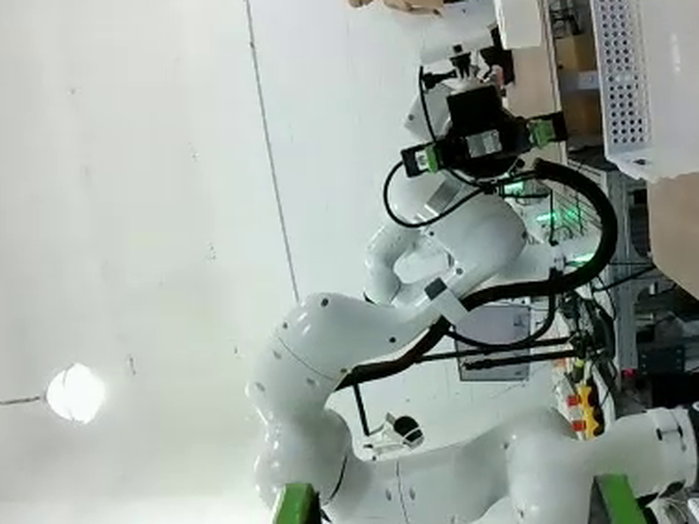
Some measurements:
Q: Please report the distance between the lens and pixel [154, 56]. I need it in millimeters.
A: 4426 mm
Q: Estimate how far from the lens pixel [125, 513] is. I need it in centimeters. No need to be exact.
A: 395 cm
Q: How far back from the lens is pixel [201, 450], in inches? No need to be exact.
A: 185 in
